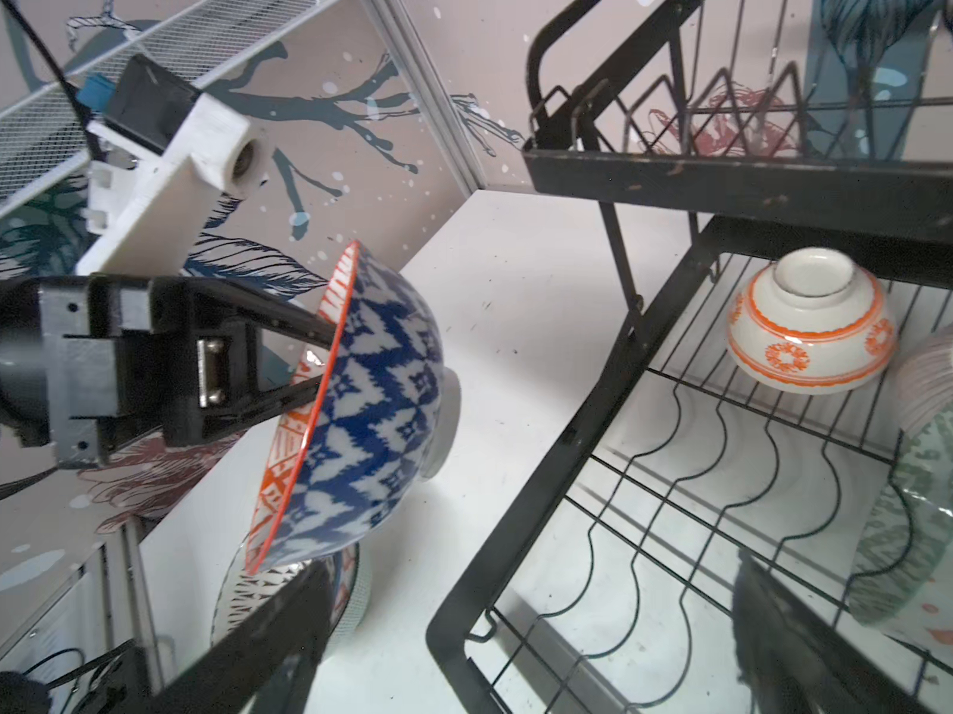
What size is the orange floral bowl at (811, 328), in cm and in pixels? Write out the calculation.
Actual size ≈ 9.5 cm
Edge pixels: (785, 256), (832, 392)
Size in pixels = √((832 − 785)² + (392 − 256)²) = 144 px
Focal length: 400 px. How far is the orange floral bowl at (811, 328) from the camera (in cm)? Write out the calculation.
Depth = focal length × actual size / size in pixels = 400 × 9.5 / 144 = 26.4 cm
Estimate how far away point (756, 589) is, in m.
0.082
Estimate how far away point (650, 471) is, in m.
0.324
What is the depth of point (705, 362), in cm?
36.4
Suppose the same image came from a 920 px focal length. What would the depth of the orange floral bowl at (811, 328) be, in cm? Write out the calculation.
Depth = focal length × actual size / size in pixels = 920 × 9.5 / 144 = 60.7 cm
